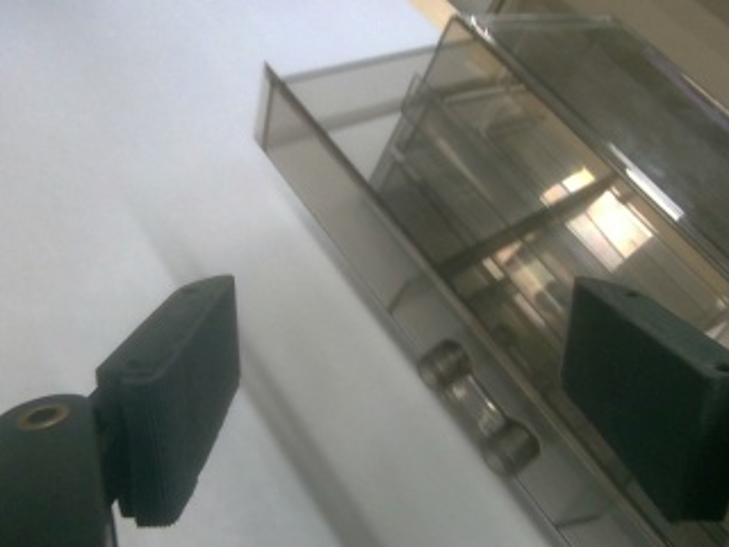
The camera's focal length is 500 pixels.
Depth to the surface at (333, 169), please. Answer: 5.6 in
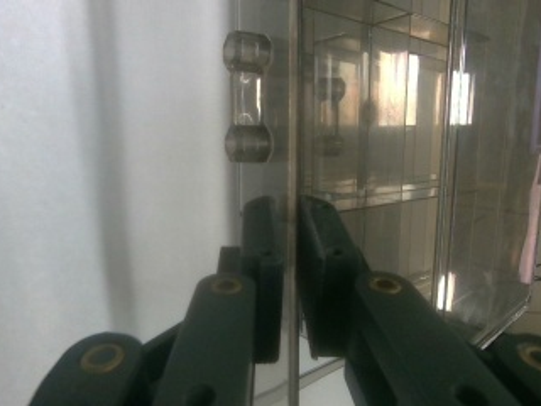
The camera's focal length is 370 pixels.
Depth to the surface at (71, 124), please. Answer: 5.8 in
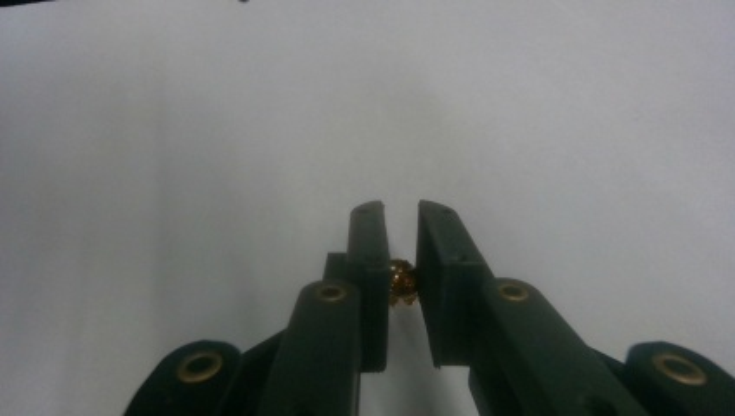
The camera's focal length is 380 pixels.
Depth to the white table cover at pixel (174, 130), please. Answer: 6.6 in
